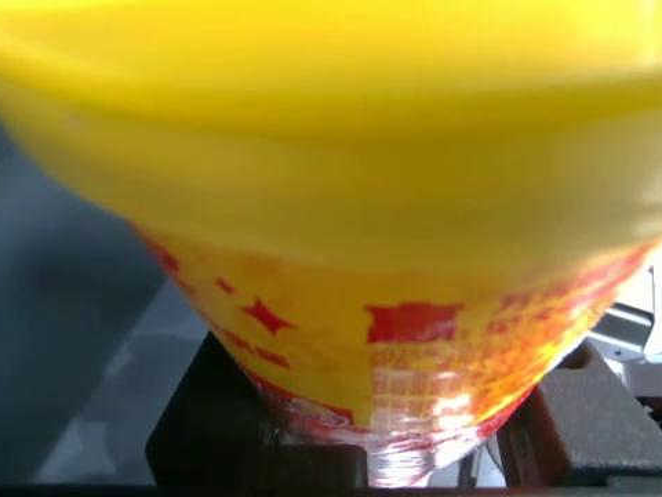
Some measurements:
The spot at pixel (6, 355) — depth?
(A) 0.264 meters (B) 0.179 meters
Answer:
(A)
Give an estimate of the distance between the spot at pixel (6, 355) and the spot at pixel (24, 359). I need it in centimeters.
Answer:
1.1 centimeters
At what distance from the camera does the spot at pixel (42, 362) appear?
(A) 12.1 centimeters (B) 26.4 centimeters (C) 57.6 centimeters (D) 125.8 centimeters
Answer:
(B)
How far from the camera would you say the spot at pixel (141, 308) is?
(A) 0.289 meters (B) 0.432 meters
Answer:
(A)
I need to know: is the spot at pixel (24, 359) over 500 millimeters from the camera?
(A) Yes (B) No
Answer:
(B)
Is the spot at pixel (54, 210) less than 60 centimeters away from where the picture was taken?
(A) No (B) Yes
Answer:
(B)
